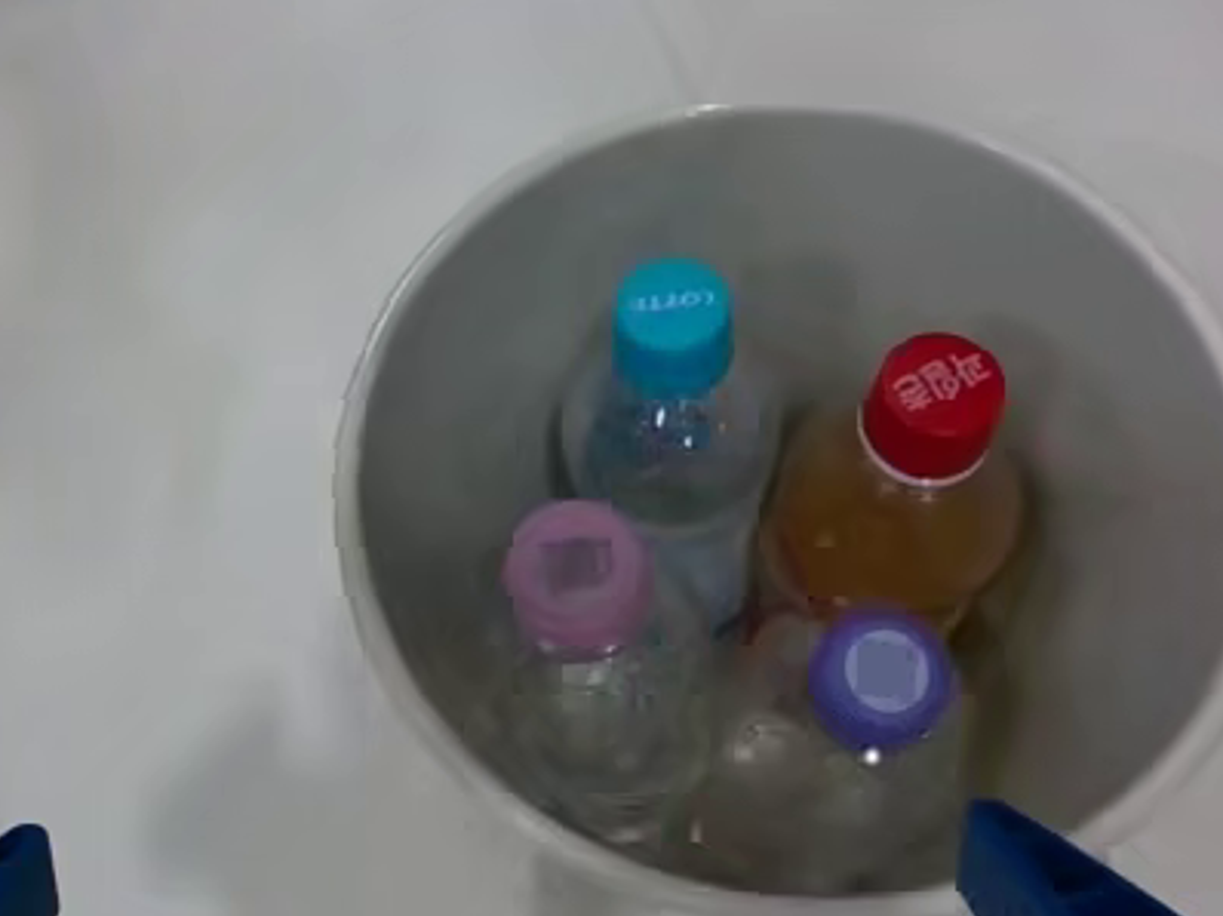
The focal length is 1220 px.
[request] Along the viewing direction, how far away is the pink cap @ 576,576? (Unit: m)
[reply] The depth is 0.274 meters.
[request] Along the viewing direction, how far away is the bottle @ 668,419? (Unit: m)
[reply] The depth is 0.320 meters.
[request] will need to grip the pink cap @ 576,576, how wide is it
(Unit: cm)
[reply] About 3.5 centimeters, judging by the image.
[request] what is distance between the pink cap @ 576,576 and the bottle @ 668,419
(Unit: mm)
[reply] It's about 66 millimeters.
